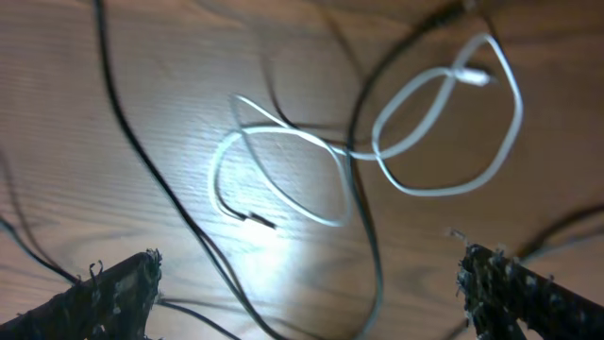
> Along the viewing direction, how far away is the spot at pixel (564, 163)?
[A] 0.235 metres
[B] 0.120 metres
A
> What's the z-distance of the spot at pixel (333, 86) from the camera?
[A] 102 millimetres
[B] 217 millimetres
B
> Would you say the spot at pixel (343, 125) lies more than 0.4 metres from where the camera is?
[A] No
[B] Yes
A
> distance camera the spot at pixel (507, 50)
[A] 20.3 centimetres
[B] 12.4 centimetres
A
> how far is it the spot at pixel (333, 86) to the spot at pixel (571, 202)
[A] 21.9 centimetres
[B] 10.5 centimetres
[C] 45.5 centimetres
A
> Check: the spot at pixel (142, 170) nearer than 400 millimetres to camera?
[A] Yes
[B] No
A
